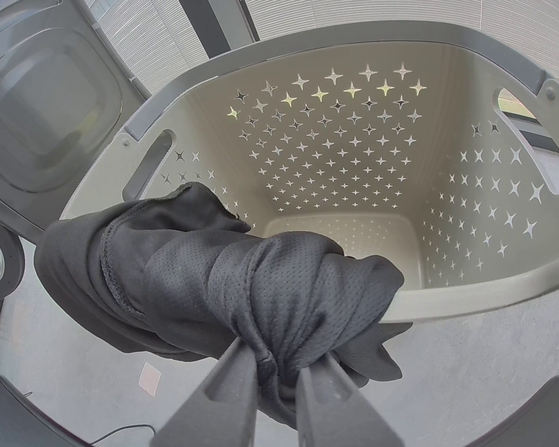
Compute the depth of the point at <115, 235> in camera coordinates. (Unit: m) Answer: 0.09 metres
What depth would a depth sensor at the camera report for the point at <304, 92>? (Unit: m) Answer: 0.23 metres
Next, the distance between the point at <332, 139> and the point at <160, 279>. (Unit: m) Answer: 0.28 metres
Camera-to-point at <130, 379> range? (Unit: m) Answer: 0.37 metres
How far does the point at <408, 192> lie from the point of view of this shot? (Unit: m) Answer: 0.33 metres
